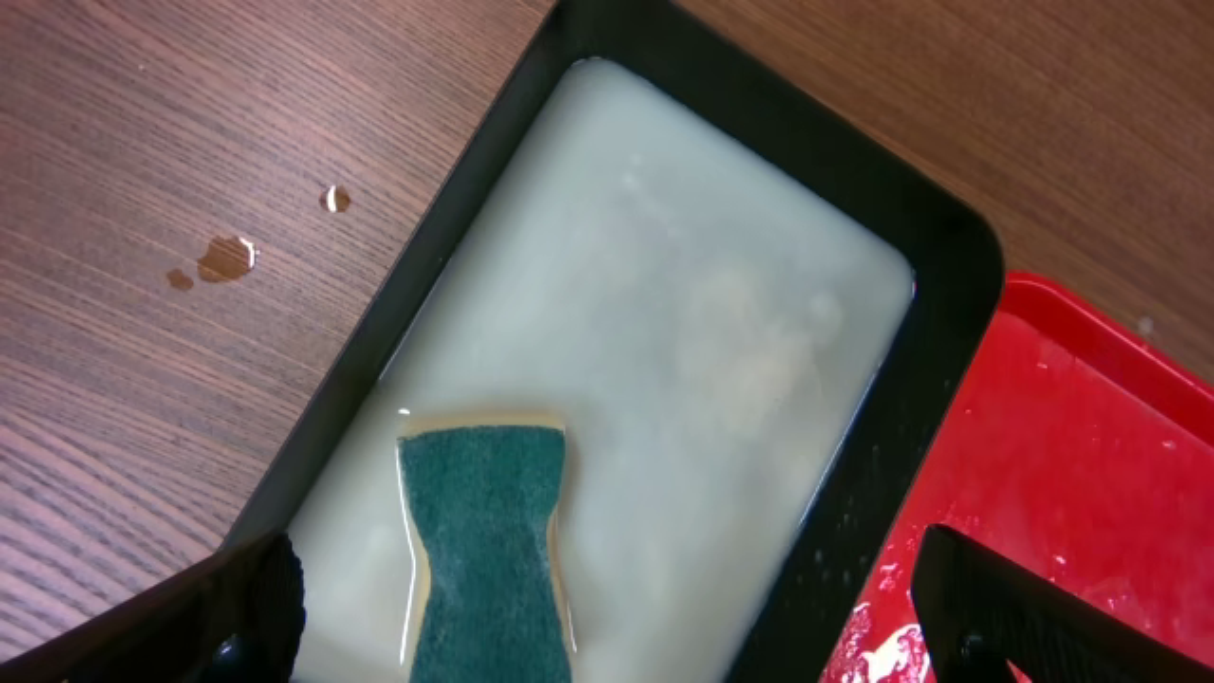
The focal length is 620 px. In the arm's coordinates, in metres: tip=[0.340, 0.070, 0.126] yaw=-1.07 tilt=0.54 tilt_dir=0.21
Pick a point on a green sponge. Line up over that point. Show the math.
Green sponge: at (482, 471)
Going straight down, the gripper lands at: (548, 467)
Offset right in the picture ≈ -0.021 m
Offset up in the picture ≈ -0.001 m
Picture right, in the arm's axes = (cos(yaw), sin(yaw)) = (cos(-1.07), sin(-1.07)) = (0.480, -0.877)
Picture up, in the arm's axes = (-sin(yaw), cos(yaw)) = (0.877, 0.480)
Move = offset right * picture right + offset up * picture up = -0.021 * (0.480, -0.877) + (-0.001) * (0.877, 0.480) = (-0.011, 0.018) m
Goal = tip + move = (0.340, 0.070) + (-0.011, 0.018) = (0.329, 0.088) m
Length of the move = sqrt((-0.011)^2 + 0.018^2) = 0.021 m
Lined up to begin with (within 0.02 m)? 0.021 >= 0.02, so no
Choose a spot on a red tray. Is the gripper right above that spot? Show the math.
Red tray: at (1068, 471)
Going straight down, the gripper lands at: (548, 467)
Offset right in the picture ≈ 0.232 m
Offset up in the picture ≈ -0.010 m
Picture right, in the arm's axes = (cos(yaw), sin(yaw)) = (cos(-1.07), sin(-1.07)) = (0.480, -0.877)
Picture up, in the arm's axes = (-sin(yaw), cos(yaw)) = (0.877, 0.480)
Move = offset right * picture right + offset up * picture up = 0.232 * (0.480, -0.877) + (-0.010) * (0.877, 0.480) = (0.103, -0.208) m
Goal = tip + move = (0.340, 0.070) + (0.103, -0.208) = (0.443, -0.138) m
Length of the move = sqrt(0.103^2 + (-0.208)^2) = 0.232 m
Lined up (within 0.02 m)? 0.232 >= 0.02, so no
